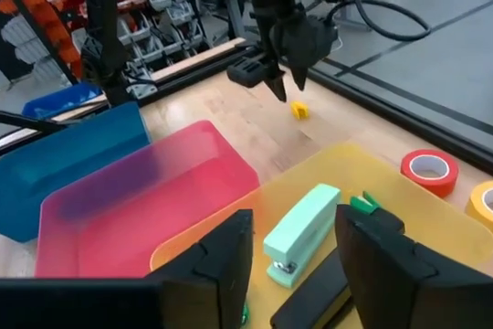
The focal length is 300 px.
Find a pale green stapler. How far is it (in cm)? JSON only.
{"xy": [293, 241], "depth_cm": 27.3}
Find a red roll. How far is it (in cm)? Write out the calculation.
Position in the image: (429, 165)
Opposite edges: (408, 154), (454, 182)
Size in pixels = √((454 − 408)² + (182 − 154)²) = 54 px
True size ≈ 6.0 cm
Depth = focal length × true size / size in pixels = 300 × 6.0 / 54 = 33.3 cm
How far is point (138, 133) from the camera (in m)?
0.594
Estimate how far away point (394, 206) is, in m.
0.310
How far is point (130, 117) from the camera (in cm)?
57.6
